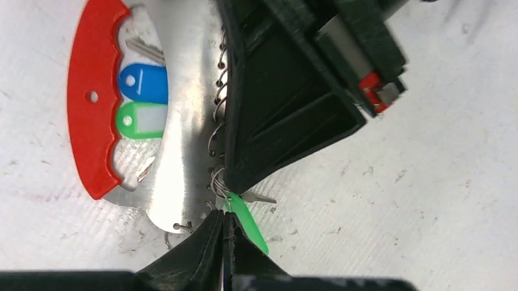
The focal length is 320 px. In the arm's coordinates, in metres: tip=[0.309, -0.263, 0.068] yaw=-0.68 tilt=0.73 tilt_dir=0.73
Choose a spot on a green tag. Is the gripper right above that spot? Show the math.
Green tag: at (233, 202)
Where the gripper would land: (216, 194)
Gap right in the picture ≈ 0.010 m
Gap up in the picture ≈ -0.004 m
Picture right, in the arm's axes = (cos(yaw), sin(yaw)) = (cos(-0.68), sin(-0.68)) = (0.778, -0.629)
Picture up, in the arm's axes = (-sin(yaw), cos(yaw)) = (0.629, 0.778)
Move = gap right × picture right + gap up × picture up = 0.010 × (0.778, -0.629) + (-0.004) × (0.629, 0.778) = (0.005, -0.009) m
New position = tip + move = (0.309, -0.263) + (0.005, -0.009) = (0.314, -0.272) m
Length of the move = √(0.005² + (-0.009)²) = 0.010 m
Lined up (within 0.02 m)? 0.010 < 0.02, so yes
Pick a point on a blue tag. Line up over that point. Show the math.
Blue tag: at (142, 79)
Where the gripper would land: (216, 194)
Gap right in the picture ≈ -0.043 m
Gap up in the picture ≈ 0.067 m
Picture right, in the arm's axes = (cos(yaw), sin(yaw)) = (cos(-0.68), sin(-0.68)) = (0.778, -0.629)
Picture up, in the arm's axes = (-sin(yaw), cos(yaw)) = (0.629, 0.778)
Move = gap right × picture right + gap up × picture up = -0.043 × (0.778, -0.629) + 0.067 × (0.629, 0.778) = (0.009, 0.079) m
New position = tip + move = (0.309, -0.263) + (0.009, 0.079) = (0.318, -0.184) m
Length of the move = √(0.009² + 0.079²) = 0.080 m
Lined up before the move (within 0.02 m)? 0.080 ≥ 0.02, so no
